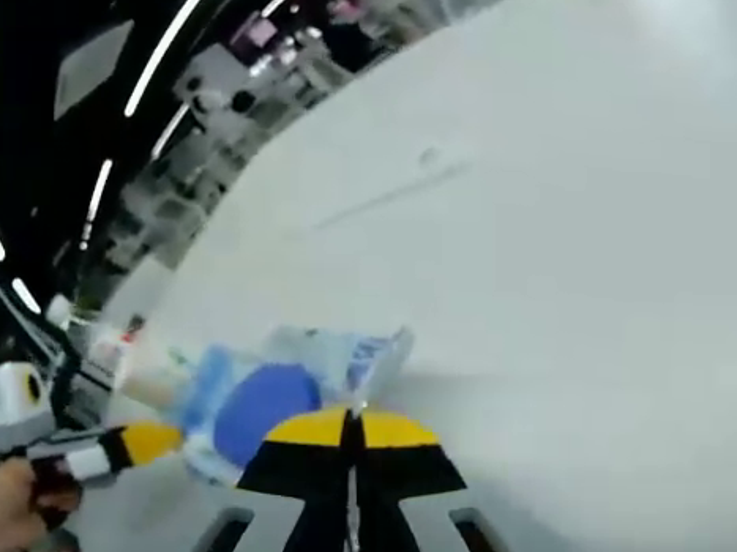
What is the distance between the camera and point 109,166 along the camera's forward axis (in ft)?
12.337

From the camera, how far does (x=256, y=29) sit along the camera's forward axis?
252.3 centimetres

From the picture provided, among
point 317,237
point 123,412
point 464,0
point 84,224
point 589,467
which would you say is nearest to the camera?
point 589,467

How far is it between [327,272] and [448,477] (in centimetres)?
21.6

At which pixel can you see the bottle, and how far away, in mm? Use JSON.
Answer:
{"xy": [108, 344], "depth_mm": 265}

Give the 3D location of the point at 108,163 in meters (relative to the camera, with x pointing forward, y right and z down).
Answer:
(3.736, -3.940, -1.690)

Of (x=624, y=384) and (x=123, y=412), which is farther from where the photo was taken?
(x=123, y=412)

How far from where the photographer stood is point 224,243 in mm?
559

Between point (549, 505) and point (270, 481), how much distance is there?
9.7cm

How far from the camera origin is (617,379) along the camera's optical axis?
0.098m

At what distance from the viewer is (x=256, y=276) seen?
37.0 centimetres

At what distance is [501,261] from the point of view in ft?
0.559

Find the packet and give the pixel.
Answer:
(270, 398)

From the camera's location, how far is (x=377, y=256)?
24.5 centimetres

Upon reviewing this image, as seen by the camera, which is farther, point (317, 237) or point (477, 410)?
point (317, 237)

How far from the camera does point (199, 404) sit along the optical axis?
234 millimetres

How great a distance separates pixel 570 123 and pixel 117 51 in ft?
12.426

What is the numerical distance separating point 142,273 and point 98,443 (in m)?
2.043

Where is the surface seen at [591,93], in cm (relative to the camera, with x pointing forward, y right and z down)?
(19.1, 17.8, -13.9)
